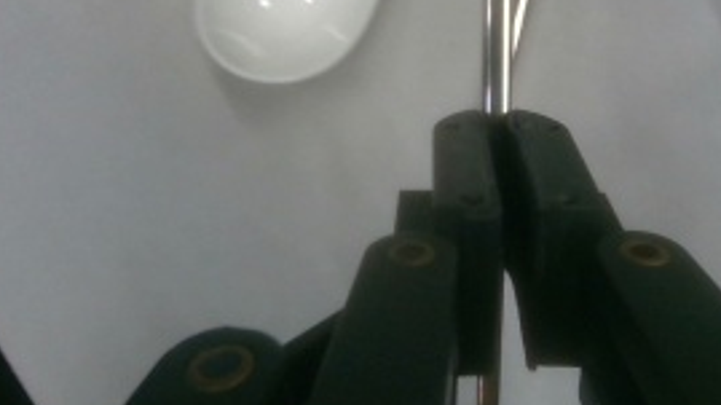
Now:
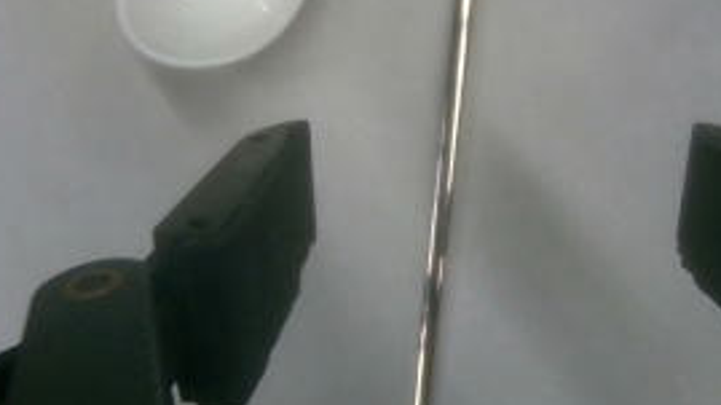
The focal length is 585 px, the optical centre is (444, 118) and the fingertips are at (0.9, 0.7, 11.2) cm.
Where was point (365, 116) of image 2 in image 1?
[407, 140]
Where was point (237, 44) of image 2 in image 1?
[303, 63]
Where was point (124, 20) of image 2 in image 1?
[201, 24]
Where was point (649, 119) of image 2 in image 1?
[653, 173]
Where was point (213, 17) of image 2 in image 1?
[282, 34]
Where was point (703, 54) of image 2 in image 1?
[710, 123]
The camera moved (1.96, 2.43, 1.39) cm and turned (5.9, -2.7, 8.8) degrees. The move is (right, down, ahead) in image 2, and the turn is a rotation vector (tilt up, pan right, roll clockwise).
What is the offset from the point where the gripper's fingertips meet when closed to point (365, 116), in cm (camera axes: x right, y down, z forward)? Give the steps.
Same point in image 1: (407, 140)
Lens distortion: small
Corrected for the turn = (407, 140) rotated by (-5.9, 2.7, -8.8) degrees = (443, 204)
Disparity in y = 204 - 116 = 88 px
Pixels from centre = 204 - 118 = 86 px
Depth = (focal length · move down - pixels from centre · move ahead) / disparity = (585 · 2.43 - 86 · 1.39) / 88 = (1421.55 - 119.54) / 88 = 1302.01 / 88 = 14.8 cm
Right of the camera = (x - centre x) · depth / focal length = (365 - 444) · 14.8 / 585 = -2.0 cm
Down from the camera = (y - centre y) · depth / focal length = (116 - 118) · 14.8 / 585 = -0.1 cm
From the fingertips = (right, down, depth) - fingertips = (-2.0, -0.1, 14.8) - (0.9, 0.7, 11.2) = (-2.9, -0.8, 3.6) cm
If I closed now, would that point be between the fingertips? no
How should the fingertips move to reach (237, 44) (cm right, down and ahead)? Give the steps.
Same point in image 1: (303, 63)
Lens distortion: small
Corrected for the turn = (303, 63) rotated by (-5.9, 2.7, -8.8) degrees = (330, 143)
Disparity in y = 143 - 44 = 99 px
Pixels from centre = 143 - 118 = 25 px
Depth = (focal length · move down - pixels from centre · move ahead) / disparity = (585 · 2.43 - 25 · 1.39) / 99 = (1421.55 - 34.75) / 99 = 1386.8 / 99 = 14.0 cm
Right of the camera = (x - centre x) · depth / focal length = (237 - 444) · 14.0 / 585 = -5.0 cm
Down from the camera = (y - centre y) · depth / focal length = (44 - 118) · 14.0 / 585 = -1.8 cm
From the fingertips = (right, down, depth) - fingertips = (-5.0, -1.8, 14.0) - (0.9, 0.7, 11.2) = (-5.9, -2.5, 2.8) cm
If I closed now, would that point be between the fingertips? no
